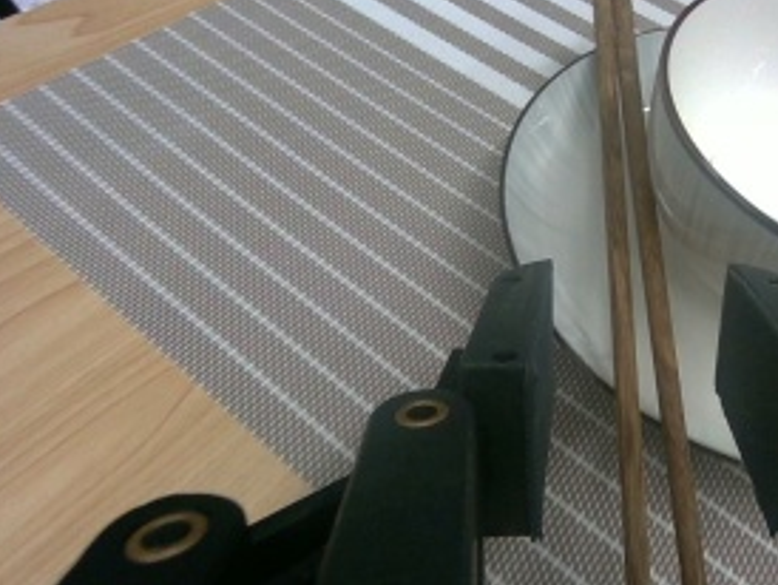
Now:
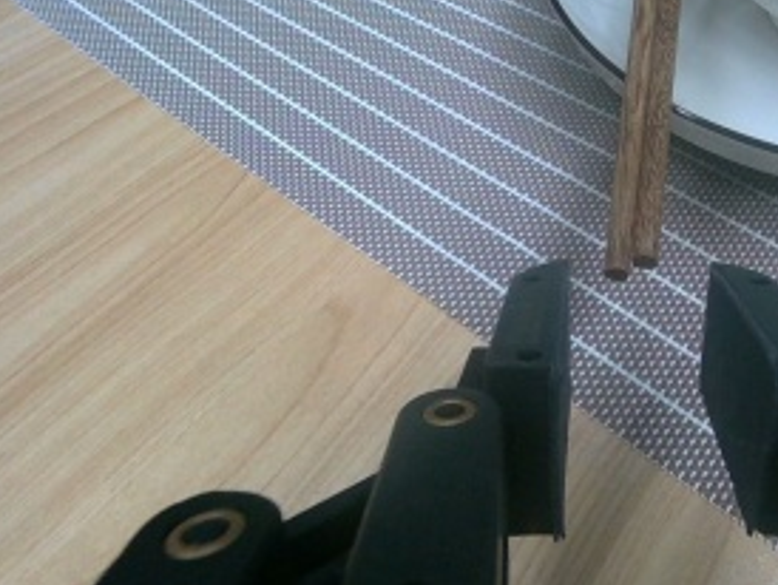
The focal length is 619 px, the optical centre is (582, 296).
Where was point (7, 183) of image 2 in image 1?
out of view
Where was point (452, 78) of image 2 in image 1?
[407, 286]
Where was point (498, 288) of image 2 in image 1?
hidden
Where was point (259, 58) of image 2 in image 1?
[210, 244]
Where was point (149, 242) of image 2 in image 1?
[82, 465]
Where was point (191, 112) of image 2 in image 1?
[135, 305]
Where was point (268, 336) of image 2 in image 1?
out of view
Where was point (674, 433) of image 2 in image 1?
out of view
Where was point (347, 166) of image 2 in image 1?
[298, 384]
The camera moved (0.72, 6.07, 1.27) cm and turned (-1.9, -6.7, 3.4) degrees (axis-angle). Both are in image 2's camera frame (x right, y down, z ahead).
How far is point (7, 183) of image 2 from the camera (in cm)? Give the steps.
Match in image 1: out of view, so can't triangulate
Depth by eye ≈ 17.8 cm
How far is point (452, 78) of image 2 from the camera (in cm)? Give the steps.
Match in image 1: (407, 286)
Lens distortion: small
Without the rotation = (407, 286) rotated by (1.9, 6.7, -3.4) degrees = (482, 274)
Shift in y = 274 − 78 = 196 px
Pixels from centre = 274 − 296 = -22 px
Depth = (focal length × move down − pixels from centre × move ahead) ÷ shift = (619 × 6.07 − (-22) × 1.27) ÷ 196 = (3757.33 − (-27.94)) ÷ 196 = 3785.27 ÷ 196 = 19.3 cm
